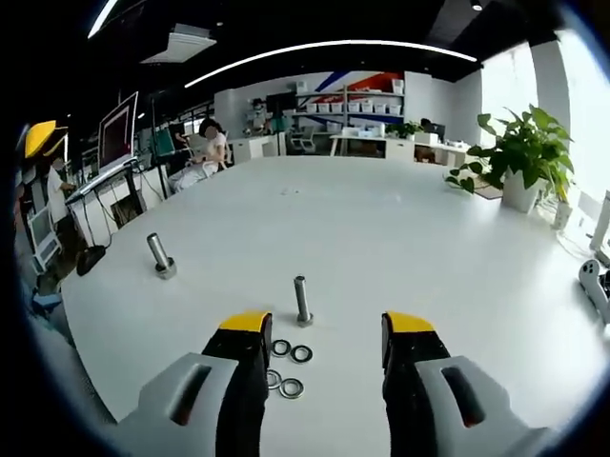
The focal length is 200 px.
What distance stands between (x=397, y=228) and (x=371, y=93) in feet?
13.939

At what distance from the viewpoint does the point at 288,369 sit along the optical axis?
5.33 inches

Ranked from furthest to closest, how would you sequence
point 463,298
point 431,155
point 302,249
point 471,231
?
point 431,155, point 471,231, point 302,249, point 463,298

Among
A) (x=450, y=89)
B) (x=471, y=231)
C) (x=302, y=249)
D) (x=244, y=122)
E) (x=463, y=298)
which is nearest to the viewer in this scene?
(x=463, y=298)

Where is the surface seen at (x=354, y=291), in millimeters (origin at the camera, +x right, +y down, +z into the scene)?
(39, 73, 216)

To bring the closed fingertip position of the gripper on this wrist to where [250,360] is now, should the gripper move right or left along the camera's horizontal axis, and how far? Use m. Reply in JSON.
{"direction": "left", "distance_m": 0.038}

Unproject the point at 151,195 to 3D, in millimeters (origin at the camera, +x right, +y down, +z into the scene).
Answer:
(-1738, -322, 1517)

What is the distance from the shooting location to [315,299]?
0.209m

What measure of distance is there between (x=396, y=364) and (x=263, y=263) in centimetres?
23.1

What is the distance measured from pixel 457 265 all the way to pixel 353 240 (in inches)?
6.65

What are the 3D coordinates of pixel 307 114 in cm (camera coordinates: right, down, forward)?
(-26.5, -241.4, 385.3)

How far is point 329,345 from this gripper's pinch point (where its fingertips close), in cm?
5.9

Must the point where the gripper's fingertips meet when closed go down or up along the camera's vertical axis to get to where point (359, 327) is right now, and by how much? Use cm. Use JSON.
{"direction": "down", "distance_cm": 4.1}

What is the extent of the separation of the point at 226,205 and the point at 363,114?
4.057 metres

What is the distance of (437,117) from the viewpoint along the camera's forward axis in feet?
10.440

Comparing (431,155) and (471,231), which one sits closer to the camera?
(471,231)

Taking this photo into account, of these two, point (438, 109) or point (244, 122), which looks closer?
point (438, 109)

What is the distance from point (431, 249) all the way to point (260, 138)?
10.935ft

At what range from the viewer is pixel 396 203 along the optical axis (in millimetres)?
442

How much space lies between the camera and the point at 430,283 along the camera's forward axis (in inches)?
8.55

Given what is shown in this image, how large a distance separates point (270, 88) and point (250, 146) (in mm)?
2189

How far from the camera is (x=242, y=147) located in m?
2.890

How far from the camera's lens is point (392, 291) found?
212 millimetres

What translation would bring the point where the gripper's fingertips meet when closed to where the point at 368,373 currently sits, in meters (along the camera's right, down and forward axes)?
(0.028, 0.065, 0.002)

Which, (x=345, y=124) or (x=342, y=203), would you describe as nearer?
(x=342, y=203)

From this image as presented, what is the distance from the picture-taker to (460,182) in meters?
0.480

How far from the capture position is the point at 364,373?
130mm
